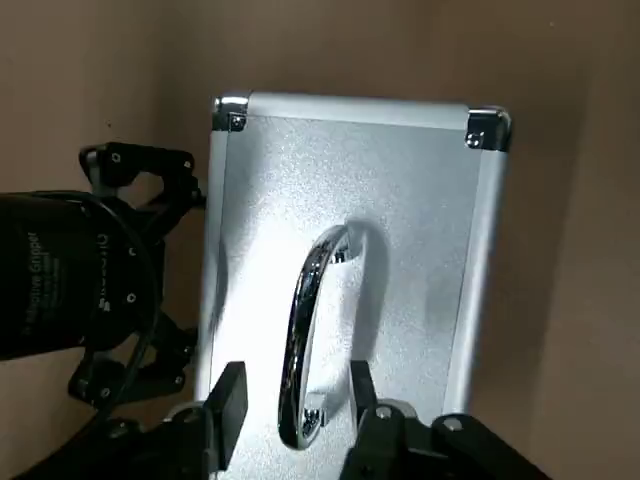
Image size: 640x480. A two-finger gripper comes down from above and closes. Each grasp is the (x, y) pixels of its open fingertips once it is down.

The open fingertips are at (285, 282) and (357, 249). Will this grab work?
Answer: Yes

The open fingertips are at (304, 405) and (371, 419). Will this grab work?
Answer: No

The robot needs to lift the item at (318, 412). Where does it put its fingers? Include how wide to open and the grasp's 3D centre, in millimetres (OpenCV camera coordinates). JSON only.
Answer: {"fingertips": [[276, 330], [343, 342]], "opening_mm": 34, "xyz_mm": [-6, 47, 191]}

